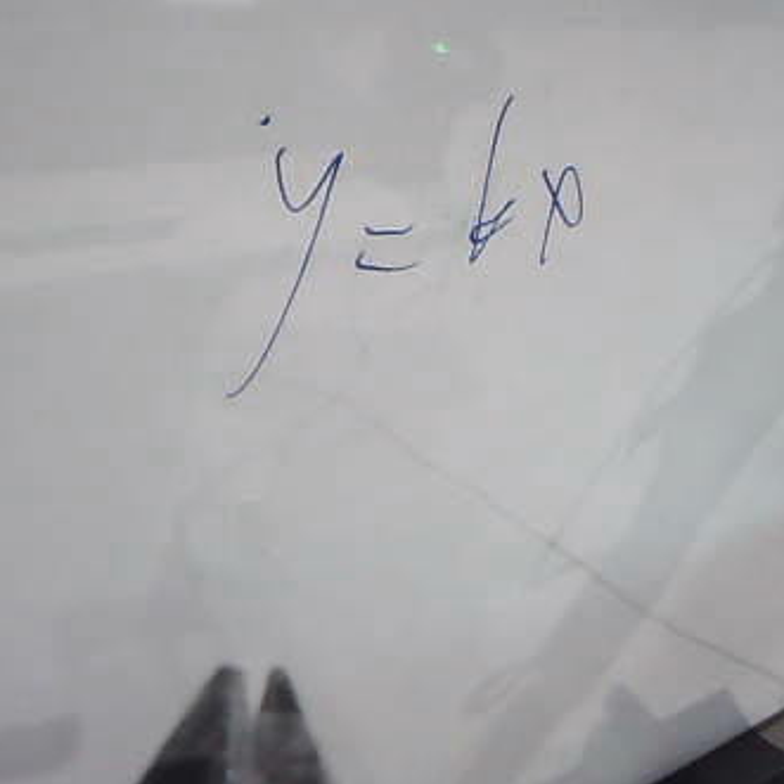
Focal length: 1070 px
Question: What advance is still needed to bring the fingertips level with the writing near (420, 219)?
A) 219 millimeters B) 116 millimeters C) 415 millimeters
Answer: A) 219 millimeters

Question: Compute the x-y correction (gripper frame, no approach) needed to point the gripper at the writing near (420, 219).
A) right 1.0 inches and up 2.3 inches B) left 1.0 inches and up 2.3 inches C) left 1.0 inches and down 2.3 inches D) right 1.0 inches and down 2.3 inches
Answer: D) right 1.0 inches and down 2.3 inches

